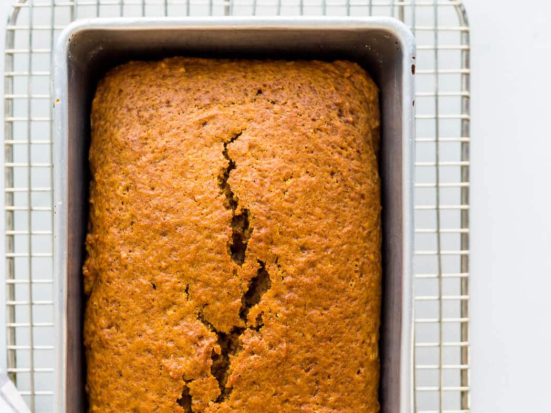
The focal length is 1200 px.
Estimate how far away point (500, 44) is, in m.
0.54
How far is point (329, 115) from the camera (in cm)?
46.1
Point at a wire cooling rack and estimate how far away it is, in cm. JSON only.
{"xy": [432, 179], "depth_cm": 53.3}
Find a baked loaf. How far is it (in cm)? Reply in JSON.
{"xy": [234, 323], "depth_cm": 45.5}
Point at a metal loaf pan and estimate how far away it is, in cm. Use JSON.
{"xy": [396, 324], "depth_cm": 45.8}
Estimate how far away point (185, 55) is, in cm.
47.3
